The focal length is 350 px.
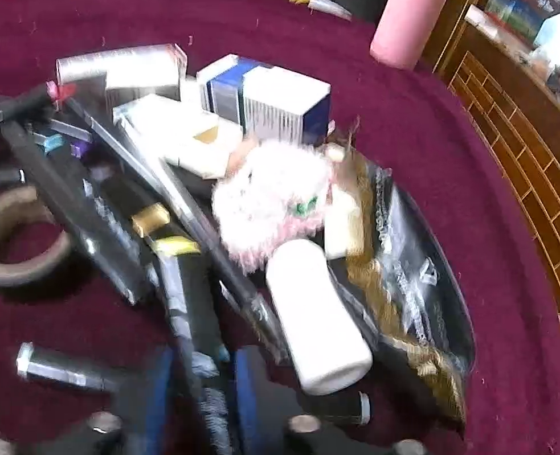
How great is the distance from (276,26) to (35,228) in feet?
1.280

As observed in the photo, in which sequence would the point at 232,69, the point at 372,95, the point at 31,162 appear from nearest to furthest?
the point at 31,162 → the point at 232,69 → the point at 372,95

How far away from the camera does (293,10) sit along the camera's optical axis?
0.477 metres

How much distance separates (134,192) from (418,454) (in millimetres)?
149

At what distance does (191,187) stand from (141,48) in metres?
0.216

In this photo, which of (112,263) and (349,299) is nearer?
(112,263)

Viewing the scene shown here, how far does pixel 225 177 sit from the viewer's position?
0.171 m

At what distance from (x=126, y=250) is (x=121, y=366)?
4.9 cm

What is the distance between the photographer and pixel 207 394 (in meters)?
0.102

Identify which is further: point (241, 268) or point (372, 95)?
point (372, 95)

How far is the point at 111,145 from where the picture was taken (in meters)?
0.164

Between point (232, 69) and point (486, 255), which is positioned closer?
point (232, 69)

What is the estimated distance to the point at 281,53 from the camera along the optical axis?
0.350m

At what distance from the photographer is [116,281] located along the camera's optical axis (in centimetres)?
11.5

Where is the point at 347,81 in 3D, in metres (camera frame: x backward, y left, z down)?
(-0.351, -0.078, -0.156)

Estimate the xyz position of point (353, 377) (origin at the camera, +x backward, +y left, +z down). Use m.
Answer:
(-0.133, -0.033, 0.060)

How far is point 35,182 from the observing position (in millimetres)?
134

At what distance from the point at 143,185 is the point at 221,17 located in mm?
335

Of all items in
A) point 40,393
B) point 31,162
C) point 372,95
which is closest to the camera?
point 40,393

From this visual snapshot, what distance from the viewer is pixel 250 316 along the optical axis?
0.488 ft

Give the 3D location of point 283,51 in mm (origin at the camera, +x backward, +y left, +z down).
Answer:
(-355, -13, -195)

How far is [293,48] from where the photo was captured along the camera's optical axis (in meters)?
0.370

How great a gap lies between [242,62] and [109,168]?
117 mm
